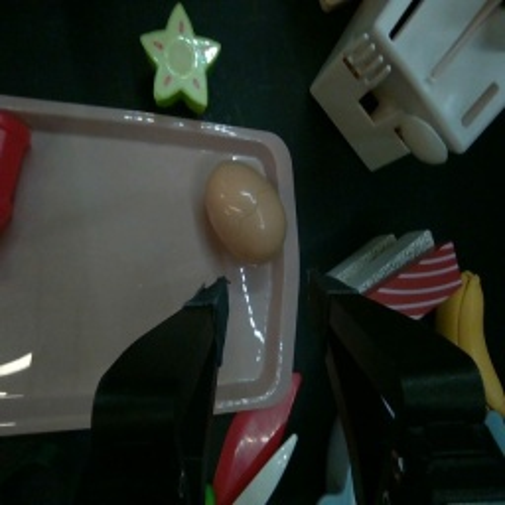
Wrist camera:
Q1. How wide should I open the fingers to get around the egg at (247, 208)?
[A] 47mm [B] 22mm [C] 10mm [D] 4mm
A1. A

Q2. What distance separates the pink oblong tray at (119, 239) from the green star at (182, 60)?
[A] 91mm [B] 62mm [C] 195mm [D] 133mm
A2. A

